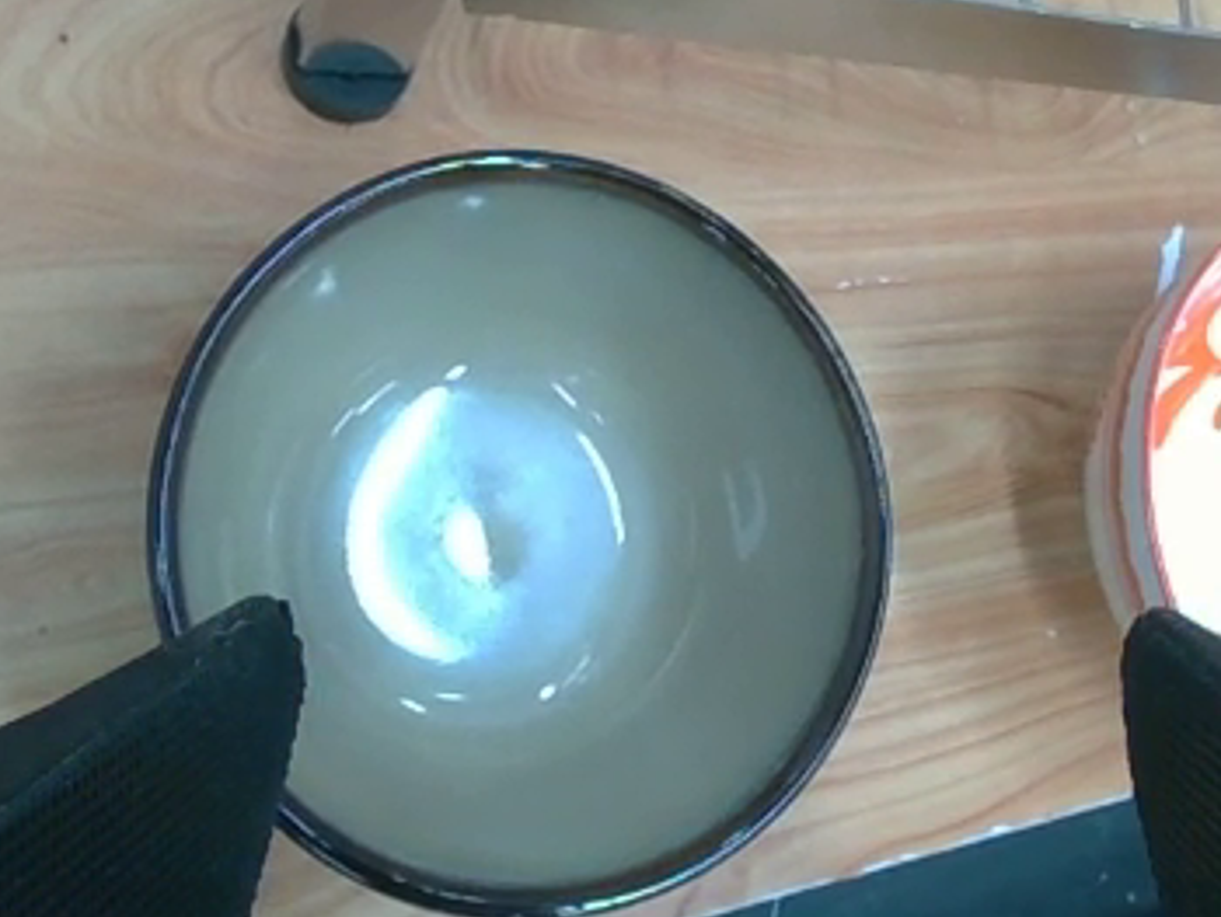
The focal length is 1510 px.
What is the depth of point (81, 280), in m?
0.255
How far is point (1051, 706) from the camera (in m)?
0.320
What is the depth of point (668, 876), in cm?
21.7
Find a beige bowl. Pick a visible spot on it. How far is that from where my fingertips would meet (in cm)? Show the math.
Where the fingertips would meet: at (703, 639), depth ≈ 14.9 cm
Beige bowl: at (521, 524), depth ≈ 26.9 cm
Ahead = object depth − fingertip depth = 26.9 − 14.9 = 12.0 cm
Right of the fingertips ≈ -3.3 cm
Down from the fingertips ≈ -0.5 cm
Straight-line distance = √(ahead² + right² + down²) = √(12.0² + (-3.3)² + (-0.5)²) = 12.5 cm
